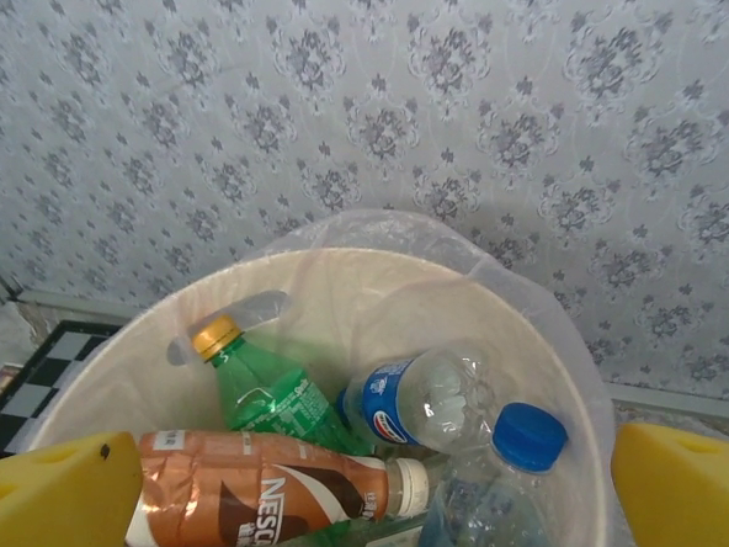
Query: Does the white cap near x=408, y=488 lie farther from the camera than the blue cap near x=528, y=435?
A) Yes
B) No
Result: A
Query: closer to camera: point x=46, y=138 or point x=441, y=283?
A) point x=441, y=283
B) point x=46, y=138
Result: A
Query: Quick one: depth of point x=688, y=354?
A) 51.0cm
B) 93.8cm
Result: A
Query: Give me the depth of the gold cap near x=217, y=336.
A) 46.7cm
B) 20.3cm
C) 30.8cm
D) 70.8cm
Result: C
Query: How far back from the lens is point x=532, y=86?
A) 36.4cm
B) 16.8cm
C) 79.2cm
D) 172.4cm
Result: A
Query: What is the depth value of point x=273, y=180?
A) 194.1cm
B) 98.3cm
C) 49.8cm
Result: C
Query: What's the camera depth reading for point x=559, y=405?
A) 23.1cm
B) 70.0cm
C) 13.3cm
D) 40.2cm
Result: A
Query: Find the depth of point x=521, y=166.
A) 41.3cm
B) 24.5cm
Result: A
